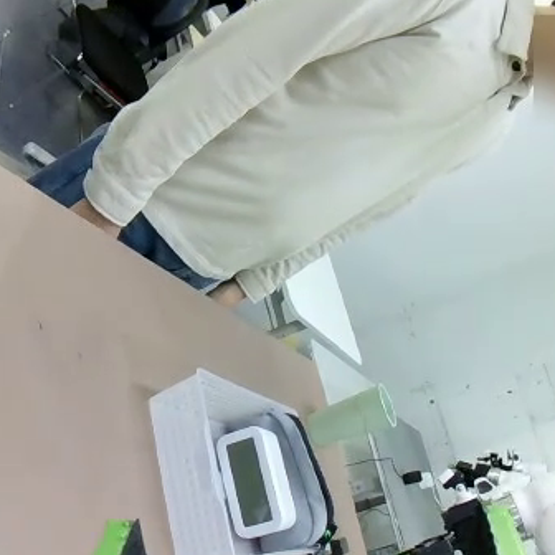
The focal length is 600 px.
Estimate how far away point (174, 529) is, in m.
0.61
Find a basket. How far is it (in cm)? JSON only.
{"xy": [177, 483], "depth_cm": 62.0}
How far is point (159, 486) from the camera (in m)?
0.62
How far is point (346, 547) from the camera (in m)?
0.99
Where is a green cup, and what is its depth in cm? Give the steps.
Location: (354, 415)
Opposite edges: (342, 400), (359, 440)
Size in the image = sqrt((359 - 342)^2 + (440 - 400)^2) = 43 px
Actual size ≈ 8.2 cm
Distance from the camera = focal length * actual size / size in the image = 600 * 8.2 / 43 = 114.4 cm
